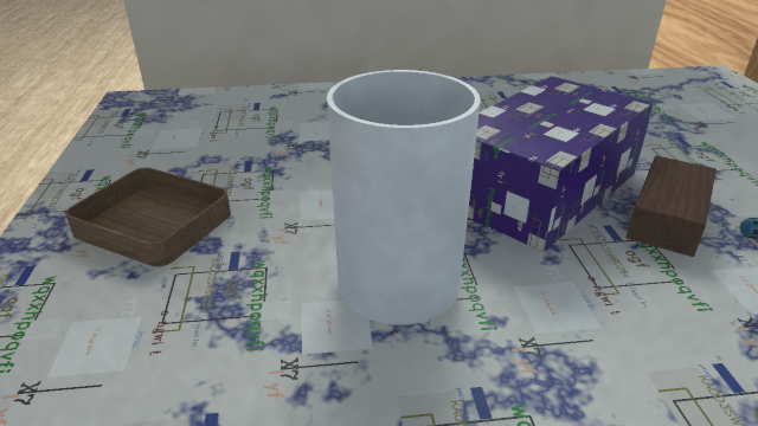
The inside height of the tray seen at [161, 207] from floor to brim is 0.8 in.
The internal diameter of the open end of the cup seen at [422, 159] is 3.4 in.
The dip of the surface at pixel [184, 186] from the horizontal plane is 90 degrees.
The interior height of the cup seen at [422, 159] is 5.7 in.
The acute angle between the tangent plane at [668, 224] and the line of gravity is 0 degrees.
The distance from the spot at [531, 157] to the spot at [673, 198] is 5.2 in.
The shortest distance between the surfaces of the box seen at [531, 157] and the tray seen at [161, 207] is 7.3 in.
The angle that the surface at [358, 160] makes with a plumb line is 0 degrees.
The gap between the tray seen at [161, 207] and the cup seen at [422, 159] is 4.9 in.
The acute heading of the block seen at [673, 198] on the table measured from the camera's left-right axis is 60 degrees.
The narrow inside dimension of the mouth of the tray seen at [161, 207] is 3.4 in.
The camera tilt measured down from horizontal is 33 degrees.
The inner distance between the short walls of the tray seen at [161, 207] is 4.0 in.
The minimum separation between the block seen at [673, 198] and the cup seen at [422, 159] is 6.0 in.
